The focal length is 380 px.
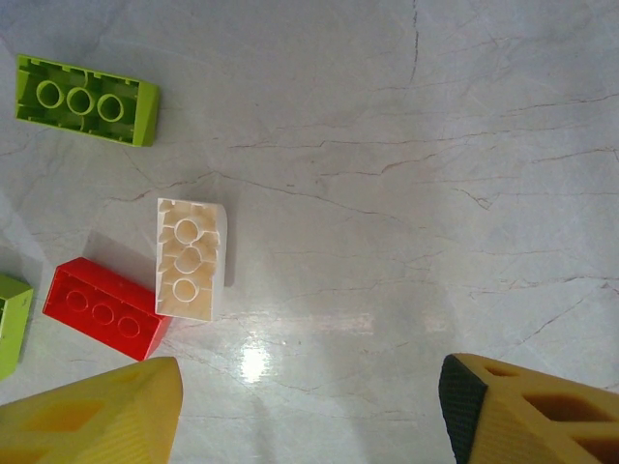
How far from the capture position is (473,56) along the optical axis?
0.600ft

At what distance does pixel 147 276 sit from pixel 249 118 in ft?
0.36

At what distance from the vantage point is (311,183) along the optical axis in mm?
204

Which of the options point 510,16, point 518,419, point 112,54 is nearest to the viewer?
point 518,419

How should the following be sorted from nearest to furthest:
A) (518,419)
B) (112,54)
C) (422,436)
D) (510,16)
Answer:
(518,419) < (510,16) < (112,54) < (422,436)

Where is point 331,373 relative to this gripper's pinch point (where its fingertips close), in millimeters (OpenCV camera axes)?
(14, 49, 135)

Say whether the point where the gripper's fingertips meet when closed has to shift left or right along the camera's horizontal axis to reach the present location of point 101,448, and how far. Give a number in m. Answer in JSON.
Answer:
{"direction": "left", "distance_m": 0.033}

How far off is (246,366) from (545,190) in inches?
7.63

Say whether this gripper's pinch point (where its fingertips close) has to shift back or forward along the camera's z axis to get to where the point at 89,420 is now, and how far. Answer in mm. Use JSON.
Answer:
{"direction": "back", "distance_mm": 30}

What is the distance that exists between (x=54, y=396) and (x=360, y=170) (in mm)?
163

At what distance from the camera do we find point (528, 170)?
7.55 inches

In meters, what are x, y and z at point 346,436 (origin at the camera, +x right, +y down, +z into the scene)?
(0.026, 0.127, 0.236)

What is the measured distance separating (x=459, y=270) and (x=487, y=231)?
0.03 meters

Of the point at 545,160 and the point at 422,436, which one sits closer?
the point at 545,160

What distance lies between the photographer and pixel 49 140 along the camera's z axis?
213 mm

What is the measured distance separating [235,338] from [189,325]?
0.097ft

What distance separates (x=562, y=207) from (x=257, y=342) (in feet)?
0.60

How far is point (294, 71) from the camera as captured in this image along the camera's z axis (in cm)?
19.3

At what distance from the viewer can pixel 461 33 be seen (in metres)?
0.18

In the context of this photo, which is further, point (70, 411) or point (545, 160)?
point (545, 160)

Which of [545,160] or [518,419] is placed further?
[545,160]

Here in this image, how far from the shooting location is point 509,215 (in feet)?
0.65

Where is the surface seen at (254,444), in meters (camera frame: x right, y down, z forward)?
(-0.032, 0.136, 0.244)

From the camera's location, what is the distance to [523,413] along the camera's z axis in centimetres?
6.3

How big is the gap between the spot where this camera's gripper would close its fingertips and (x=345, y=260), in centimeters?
12.2

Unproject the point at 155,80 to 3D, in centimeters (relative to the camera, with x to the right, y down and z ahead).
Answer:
(-8.0, -8.1, 20.1)

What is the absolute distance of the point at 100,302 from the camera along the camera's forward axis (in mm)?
209
